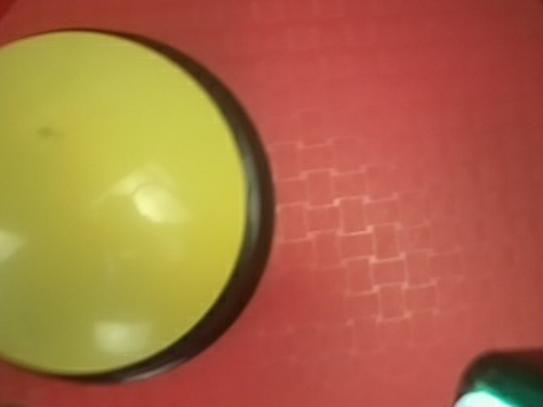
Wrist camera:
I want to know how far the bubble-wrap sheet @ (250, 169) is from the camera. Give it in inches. I can't tell, because I don't see any bubble-wrap sheet.
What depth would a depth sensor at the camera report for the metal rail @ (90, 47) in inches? I can't answer that: there isn't a metal rail in the photo.
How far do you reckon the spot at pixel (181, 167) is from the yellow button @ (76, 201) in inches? around 0.9 inches
